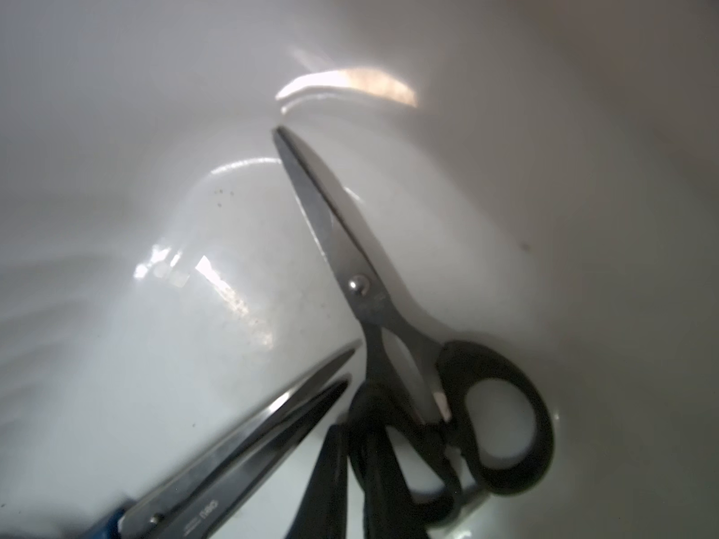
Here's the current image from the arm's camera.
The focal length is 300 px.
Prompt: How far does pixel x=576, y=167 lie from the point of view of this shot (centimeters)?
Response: 7.6

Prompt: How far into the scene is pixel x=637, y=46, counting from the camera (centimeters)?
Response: 7.1

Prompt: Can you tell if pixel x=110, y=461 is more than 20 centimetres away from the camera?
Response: no

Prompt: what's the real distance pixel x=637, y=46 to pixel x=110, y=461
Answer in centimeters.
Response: 17.9

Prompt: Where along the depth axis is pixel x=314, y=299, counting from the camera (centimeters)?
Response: 8.3

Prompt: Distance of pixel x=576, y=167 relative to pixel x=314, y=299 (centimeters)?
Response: 7.3

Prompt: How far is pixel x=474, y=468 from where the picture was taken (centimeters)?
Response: 9.2

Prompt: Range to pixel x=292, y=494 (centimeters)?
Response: 9.7

